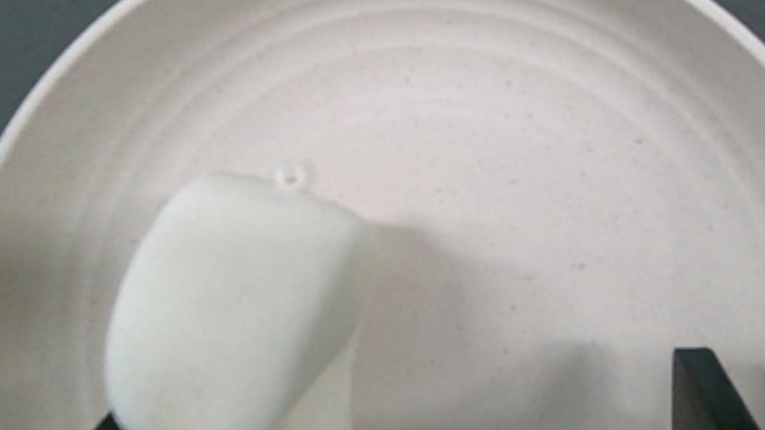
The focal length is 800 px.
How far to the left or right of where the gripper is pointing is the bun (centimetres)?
Should be 2.9 cm left.
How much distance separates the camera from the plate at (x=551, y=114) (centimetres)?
Close to 17.7 cm.
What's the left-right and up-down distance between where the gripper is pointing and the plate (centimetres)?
Go 2.3 cm right and 5.8 cm up.
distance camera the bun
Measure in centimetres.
Estimated at 12.2 cm.
